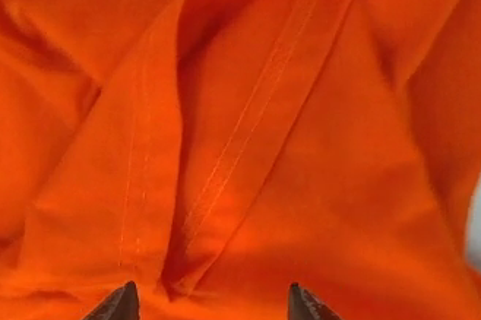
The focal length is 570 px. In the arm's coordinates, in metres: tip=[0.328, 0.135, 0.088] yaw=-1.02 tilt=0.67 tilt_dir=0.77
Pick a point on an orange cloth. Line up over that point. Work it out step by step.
Orange cloth: at (44, 86)
Going straight down, the gripper lands at: (243, 240)
Gap right in the image ≈ -0.075 m
Gap up in the image ≈ 0.056 m
Image right, in the arm's axes = (cos(yaw), sin(yaw)) = (cos(-1.02), sin(-1.02)) = (0.523, -0.852)
Image up, in the arm's axes = (-sin(yaw), cos(yaw)) = (0.852, 0.523)
Move = gap right · image right + gap up · image up = -0.075 · (0.523, -0.852) + 0.056 · (0.852, 0.523) = (0.008, 0.093) m
Goal = tip + move = (0.328, 0.135) + (0.008, 0.093) = (0.336, 0.228) m
Distance to move = √(0.008² + 0.093²) = 0.093 m
Lined up already (within 0.02 m)? 0.093 ≥ 0.02, so no
